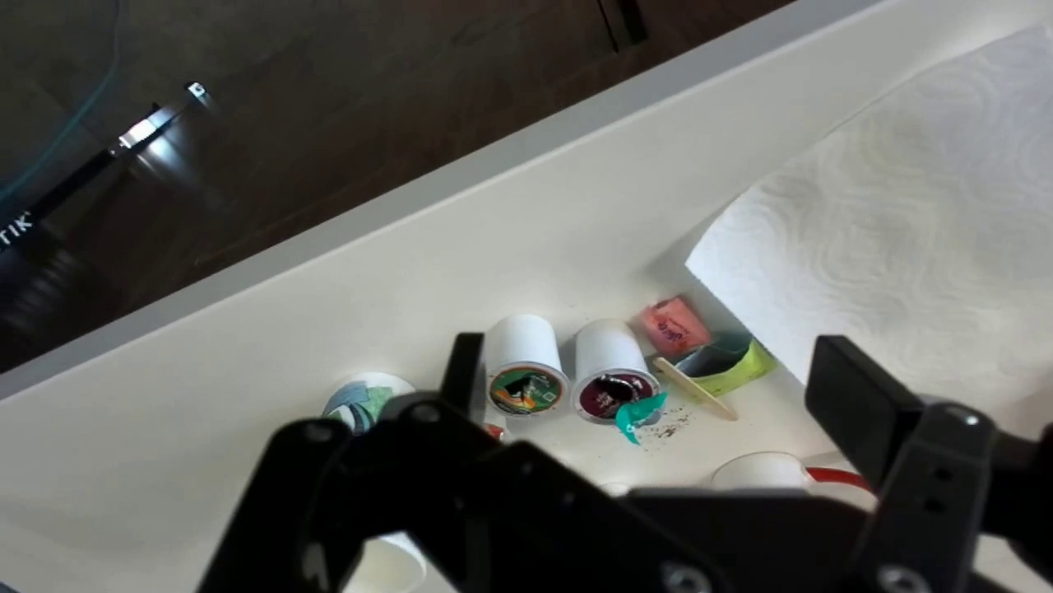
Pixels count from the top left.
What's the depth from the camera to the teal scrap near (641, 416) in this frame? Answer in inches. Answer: 13.4 inches.
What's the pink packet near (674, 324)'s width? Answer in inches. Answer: 1.3 inches.
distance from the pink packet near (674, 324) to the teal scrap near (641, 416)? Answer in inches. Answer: 2.2 inches.
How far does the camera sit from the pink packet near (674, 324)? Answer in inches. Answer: 13.9 inches.
